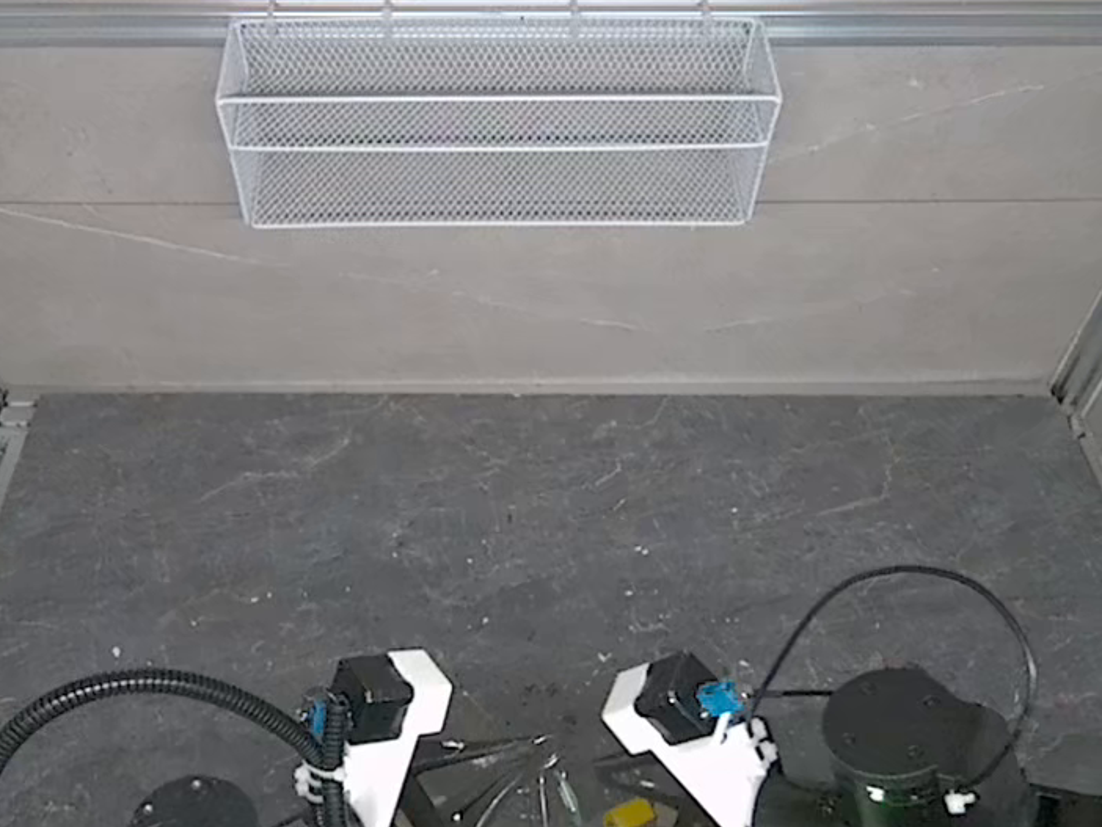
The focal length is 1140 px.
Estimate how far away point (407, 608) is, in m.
1.06
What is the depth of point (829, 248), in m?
1.14
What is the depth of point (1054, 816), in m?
0.51
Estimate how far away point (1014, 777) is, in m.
0.48
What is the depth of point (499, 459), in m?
1.18
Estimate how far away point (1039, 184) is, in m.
1.08
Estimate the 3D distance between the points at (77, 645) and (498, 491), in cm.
42.3
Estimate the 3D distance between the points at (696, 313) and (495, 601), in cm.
38.0
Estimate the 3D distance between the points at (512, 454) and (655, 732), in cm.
66.3
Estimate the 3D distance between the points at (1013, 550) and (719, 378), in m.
0.34
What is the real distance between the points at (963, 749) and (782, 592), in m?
0.63
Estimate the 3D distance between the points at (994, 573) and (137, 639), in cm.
80.2
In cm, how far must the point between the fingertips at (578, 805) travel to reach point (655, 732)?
11.5
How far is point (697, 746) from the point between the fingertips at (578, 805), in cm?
12.7
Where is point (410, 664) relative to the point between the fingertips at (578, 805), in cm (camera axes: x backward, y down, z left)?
9.2, -9.1, 8.6
